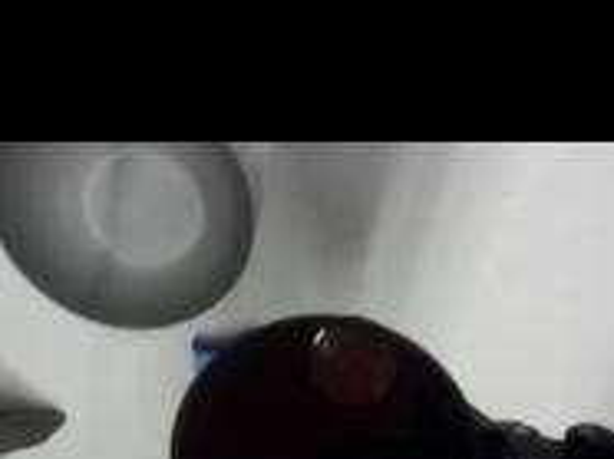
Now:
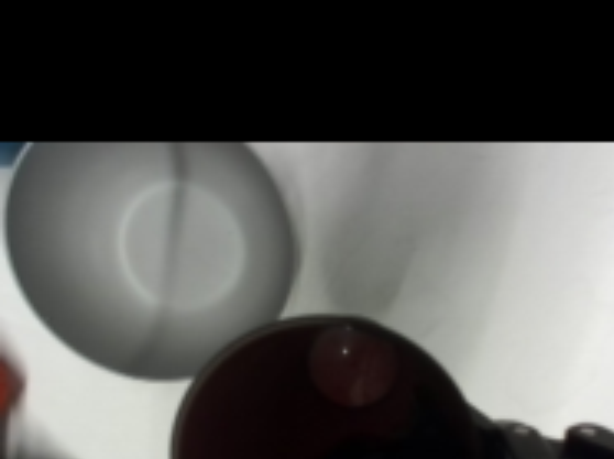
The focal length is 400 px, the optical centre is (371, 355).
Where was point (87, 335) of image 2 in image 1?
[64, 286]
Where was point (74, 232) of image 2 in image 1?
[43, 190]
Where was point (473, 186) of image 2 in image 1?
[403, 168]
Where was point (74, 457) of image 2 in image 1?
[46, 397]
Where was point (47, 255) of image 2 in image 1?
[21, 212]
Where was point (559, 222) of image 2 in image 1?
[470, 203]
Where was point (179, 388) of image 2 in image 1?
[145, 334]
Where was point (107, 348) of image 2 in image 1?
[83, 298]
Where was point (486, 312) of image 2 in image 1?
[411, 274]
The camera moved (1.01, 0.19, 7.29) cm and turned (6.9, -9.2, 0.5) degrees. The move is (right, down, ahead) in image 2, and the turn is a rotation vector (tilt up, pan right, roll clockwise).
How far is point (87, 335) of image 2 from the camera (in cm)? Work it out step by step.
Same point in image 1: (64, 286)
Lens distortion: small
Without the rotation = (64, 286) rotated by (-6.9, 9.2, -0.5) degrees = (158, 341)
Shift in x = 158 - 87 = 71 px
Pixels from centre = 158 - 371 = -213 px
Depth = (focal length * move right - pixels from centre * move ahead) / shift = (400 * 1.01 - (-213) * 7.29) / 71 = (404 - (-1552.77)) / 71 = 1956.77 / 71 = 27.6 cm
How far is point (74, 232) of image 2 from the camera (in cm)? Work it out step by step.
Same point in image 1: (43, 190)
Lens distortion: small
Without the rotation = (43, 190) rotated by (-6.9, 9.2, -0.5) degrees = (147, 260)
Shift in x = 147 - 74 = 73 px
Pixels from centre = 147 - 371 = -224 px
Depth = (focal length * move right - pixels from centre * move ahead) / shift = (400 * 1.01 - (-224) * 7.29) / 73 = (404 - (-1632.96)) / 73 = 2036.96 / 73 = 27.9 cm
